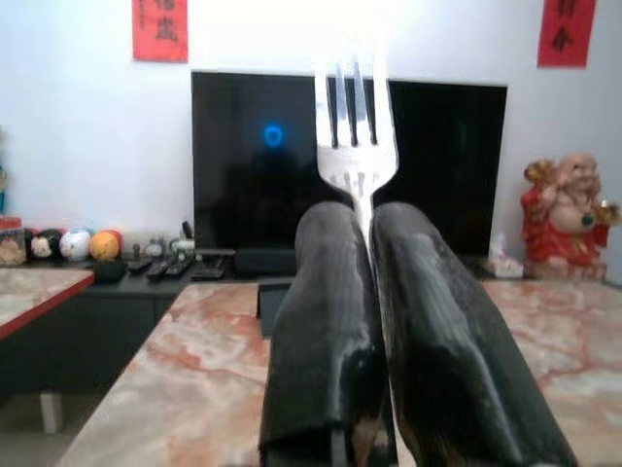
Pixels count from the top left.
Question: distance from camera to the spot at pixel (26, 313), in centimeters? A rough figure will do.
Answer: 66 centimeters.

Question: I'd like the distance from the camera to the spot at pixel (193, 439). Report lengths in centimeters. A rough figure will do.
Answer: 37 centimeters.

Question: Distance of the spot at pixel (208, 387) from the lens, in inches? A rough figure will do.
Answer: 18 inches.

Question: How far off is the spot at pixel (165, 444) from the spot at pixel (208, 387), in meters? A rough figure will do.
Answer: 0.09 meters.

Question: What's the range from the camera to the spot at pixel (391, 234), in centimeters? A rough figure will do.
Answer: 8 centimeters.

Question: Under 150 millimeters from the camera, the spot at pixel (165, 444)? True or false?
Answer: False.

